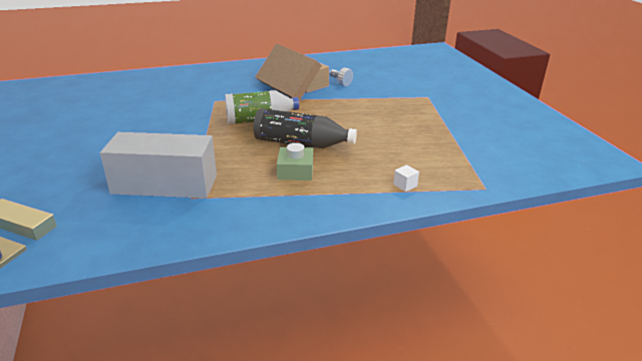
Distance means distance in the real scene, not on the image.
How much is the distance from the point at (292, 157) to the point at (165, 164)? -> 237 mm
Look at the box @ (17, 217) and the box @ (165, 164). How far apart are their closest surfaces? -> 112 mm
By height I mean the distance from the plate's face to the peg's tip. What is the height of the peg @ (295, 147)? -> 17 mm
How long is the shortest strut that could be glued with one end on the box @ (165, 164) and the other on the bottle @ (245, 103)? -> 201 mm
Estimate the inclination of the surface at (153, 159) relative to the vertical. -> 2°
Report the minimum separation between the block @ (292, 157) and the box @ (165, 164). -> 120 mm
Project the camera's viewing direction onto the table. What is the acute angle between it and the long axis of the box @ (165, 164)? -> 87°
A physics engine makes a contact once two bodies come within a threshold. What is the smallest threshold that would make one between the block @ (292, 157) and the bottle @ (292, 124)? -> 40 mm
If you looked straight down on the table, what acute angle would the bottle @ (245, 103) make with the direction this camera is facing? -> 76°
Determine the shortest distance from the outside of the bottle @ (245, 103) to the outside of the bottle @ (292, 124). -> 26 mm
